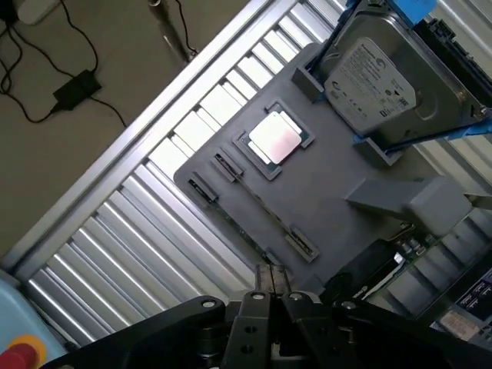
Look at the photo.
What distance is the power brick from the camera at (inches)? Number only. 45.6
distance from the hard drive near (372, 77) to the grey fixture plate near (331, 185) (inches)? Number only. 4.9
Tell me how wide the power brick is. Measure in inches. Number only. 3.5
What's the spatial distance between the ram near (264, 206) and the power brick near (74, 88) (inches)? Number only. 45.6
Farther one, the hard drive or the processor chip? processor chip
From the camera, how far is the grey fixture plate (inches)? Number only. 12.4
